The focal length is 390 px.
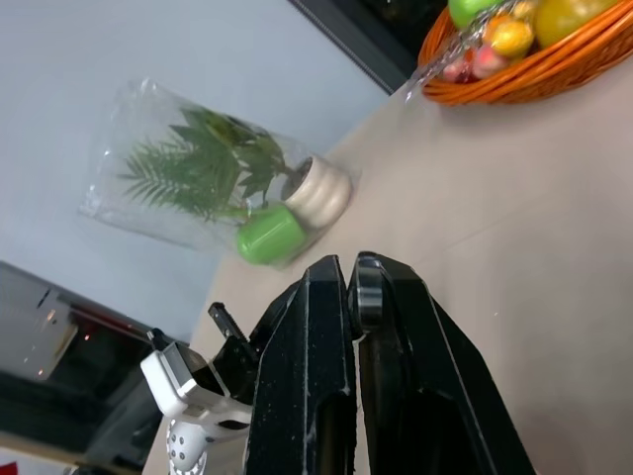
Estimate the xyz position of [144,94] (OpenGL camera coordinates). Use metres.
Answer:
(-0.186, 0.160, -0.437)

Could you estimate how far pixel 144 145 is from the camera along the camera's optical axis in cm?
45.8

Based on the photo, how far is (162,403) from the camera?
0.241 metres

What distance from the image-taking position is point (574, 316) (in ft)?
0.789

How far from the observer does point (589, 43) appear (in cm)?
27.7

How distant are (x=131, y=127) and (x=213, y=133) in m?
0.092

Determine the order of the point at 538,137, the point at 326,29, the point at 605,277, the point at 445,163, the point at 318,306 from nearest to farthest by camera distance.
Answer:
the point at 318,306 < the point at 605,277 < the point at 538,137 < the point at 445,163 < the point at 326,29

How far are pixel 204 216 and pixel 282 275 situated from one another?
0.166 metres

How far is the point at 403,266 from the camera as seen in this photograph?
8.4 cm

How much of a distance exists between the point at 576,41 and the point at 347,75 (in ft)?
1.890

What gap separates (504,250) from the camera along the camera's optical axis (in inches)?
12.16

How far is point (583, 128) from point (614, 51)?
0.057m

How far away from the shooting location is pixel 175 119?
0.454 metres

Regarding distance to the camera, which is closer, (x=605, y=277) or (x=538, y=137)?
(x=605, y=277)

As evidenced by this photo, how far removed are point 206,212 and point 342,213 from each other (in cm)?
19.2

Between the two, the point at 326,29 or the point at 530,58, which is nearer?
the point at 530,58

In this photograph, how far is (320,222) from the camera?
0.567 metres

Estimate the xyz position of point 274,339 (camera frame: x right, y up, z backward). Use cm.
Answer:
(-0.6, -1.8, -6.8)

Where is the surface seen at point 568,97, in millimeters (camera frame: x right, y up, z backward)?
(223, 121, -334)

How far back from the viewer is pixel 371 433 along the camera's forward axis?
6.9cm

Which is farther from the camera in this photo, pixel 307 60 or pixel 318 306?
pixel 307 60

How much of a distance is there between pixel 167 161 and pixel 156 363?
11.53 inches

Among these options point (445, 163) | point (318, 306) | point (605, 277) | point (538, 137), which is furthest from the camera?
point (445, 163)
